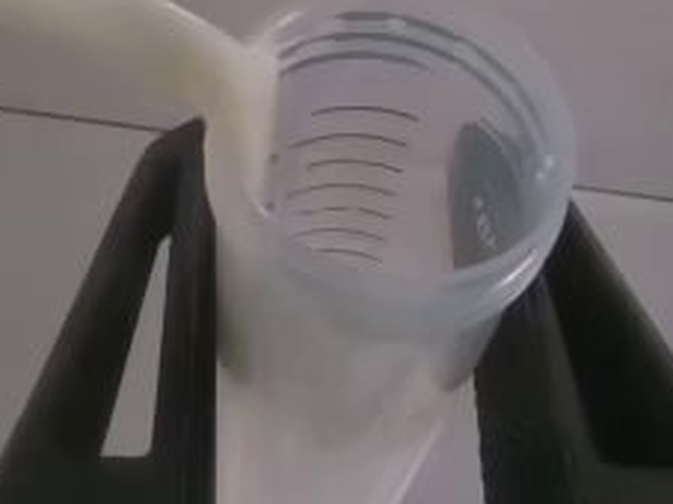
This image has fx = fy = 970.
The spot at (13,386) sits 0.994m from the camera.
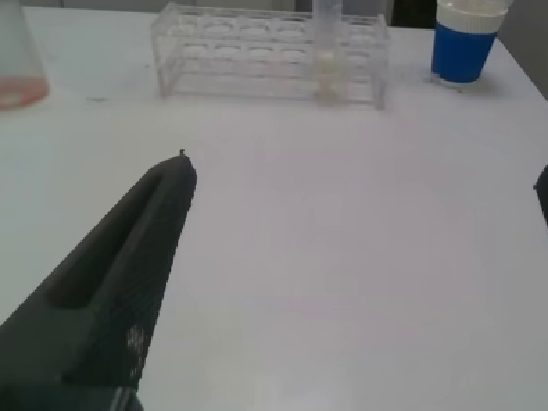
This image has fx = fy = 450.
The white tube located at (328,35) sits 0.457m from the camera.
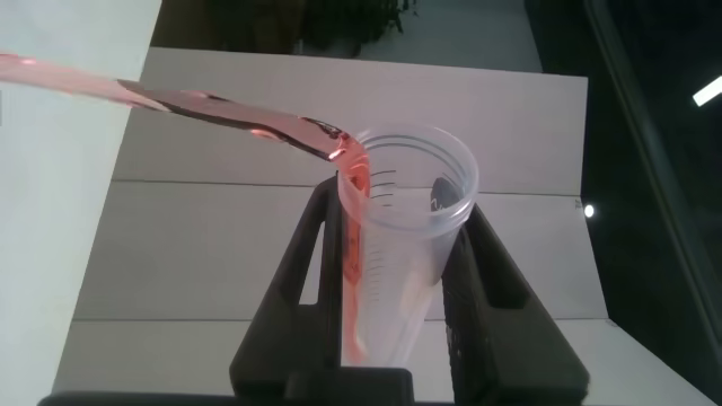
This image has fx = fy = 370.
The spot at (666,308) sits 2.361m from the camera.
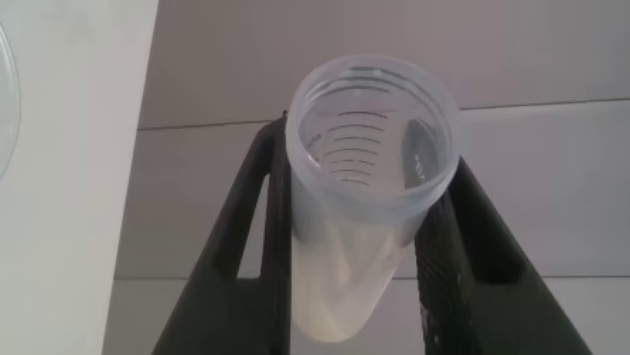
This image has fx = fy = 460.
The spot at (244,41) sits 1.181m from the camera.
